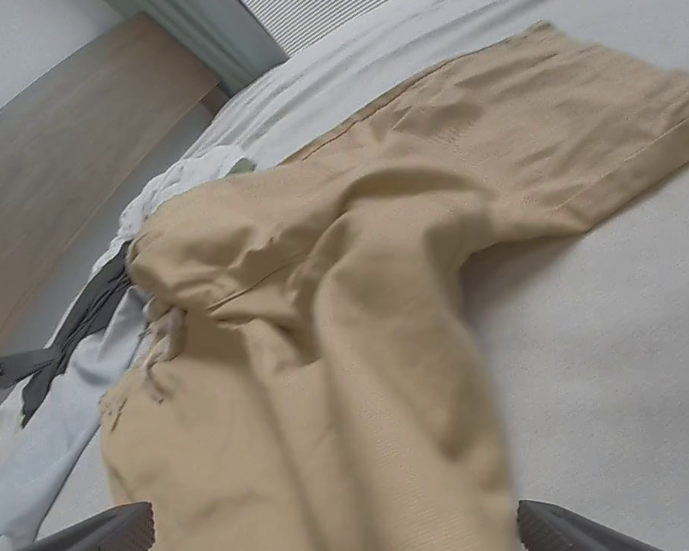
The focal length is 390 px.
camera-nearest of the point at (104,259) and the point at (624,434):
the point at (624,434)
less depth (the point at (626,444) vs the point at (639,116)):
the point at (626,444)
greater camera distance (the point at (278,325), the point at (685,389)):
the point at (278,325)
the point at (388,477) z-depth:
10.2 cm
